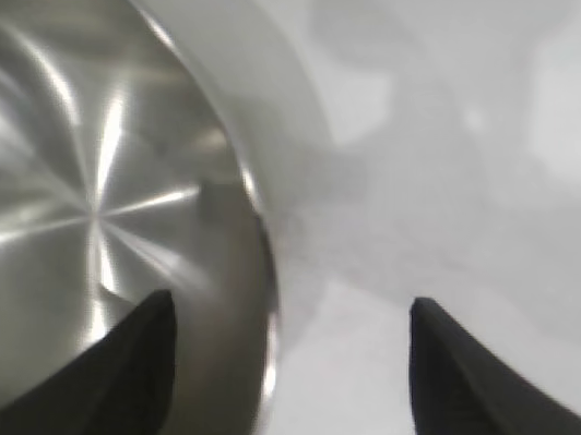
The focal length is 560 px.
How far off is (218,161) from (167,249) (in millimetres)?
46

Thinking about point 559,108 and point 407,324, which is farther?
point 407,324

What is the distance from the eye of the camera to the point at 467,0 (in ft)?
0.634

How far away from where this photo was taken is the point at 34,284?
0.846ft

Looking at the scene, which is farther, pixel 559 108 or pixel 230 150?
pixel 230 150

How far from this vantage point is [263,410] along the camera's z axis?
10.12 inches

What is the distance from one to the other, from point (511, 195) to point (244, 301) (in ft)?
0.378

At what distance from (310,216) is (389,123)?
4.9 centimetres

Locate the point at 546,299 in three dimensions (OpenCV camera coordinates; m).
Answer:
(0.095, 0.030, 0.209)

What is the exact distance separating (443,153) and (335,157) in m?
0.041

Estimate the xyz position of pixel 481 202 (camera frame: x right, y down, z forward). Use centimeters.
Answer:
(7.1, -0.6, 20.8)

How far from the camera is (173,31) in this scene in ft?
0.750

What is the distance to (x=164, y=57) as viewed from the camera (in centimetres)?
22.8

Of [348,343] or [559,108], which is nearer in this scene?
[559,108]

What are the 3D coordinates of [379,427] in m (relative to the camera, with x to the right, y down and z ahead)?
(0.038, 0.089, 0.242)

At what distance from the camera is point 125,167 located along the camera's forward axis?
241 millimetres

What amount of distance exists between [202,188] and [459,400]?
158 mm

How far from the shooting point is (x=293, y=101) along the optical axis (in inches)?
8.70

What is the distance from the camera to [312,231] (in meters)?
0.231

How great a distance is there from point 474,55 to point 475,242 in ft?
0.227

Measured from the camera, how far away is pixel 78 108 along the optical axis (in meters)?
0.237
